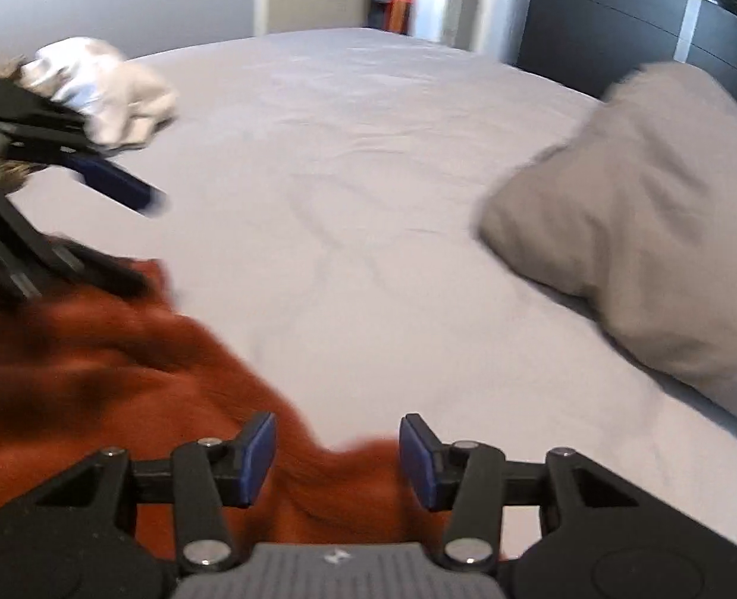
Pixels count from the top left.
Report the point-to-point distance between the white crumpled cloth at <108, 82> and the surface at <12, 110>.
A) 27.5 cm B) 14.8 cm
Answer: A
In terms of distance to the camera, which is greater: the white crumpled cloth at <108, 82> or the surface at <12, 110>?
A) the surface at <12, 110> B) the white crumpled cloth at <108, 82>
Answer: B
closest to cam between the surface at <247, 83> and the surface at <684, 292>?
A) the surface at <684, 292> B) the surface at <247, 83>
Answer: A
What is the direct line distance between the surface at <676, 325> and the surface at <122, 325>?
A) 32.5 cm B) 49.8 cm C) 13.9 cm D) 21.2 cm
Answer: A
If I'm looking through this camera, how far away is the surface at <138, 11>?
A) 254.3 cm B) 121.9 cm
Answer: B
